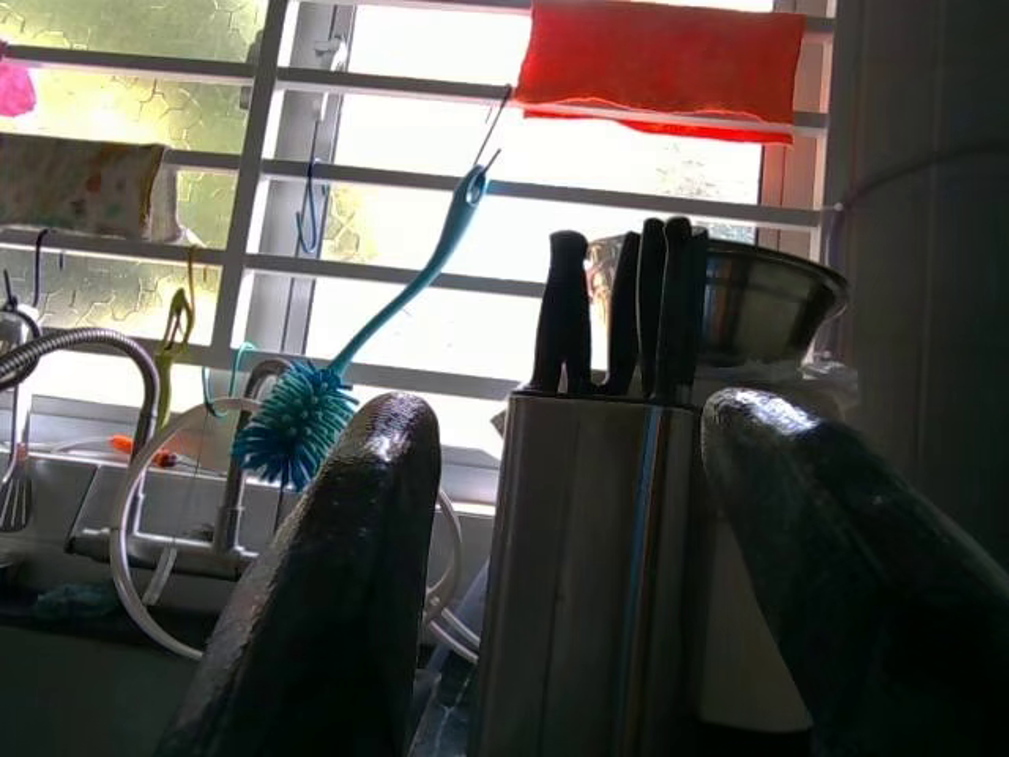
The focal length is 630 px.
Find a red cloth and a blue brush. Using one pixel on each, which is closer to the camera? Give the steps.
Red cloth: at (662, 65), depth ~ 66.4 cm
Blue brush: at (301, 428), depth ~ 43.5 cm
Depths: 43.5 < 66.4
Closer to the camera: blue brush
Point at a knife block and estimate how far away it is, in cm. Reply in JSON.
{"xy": [582, 552], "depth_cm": 32.5}
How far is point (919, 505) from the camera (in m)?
0.064
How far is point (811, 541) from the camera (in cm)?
7.0
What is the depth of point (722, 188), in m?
0.720
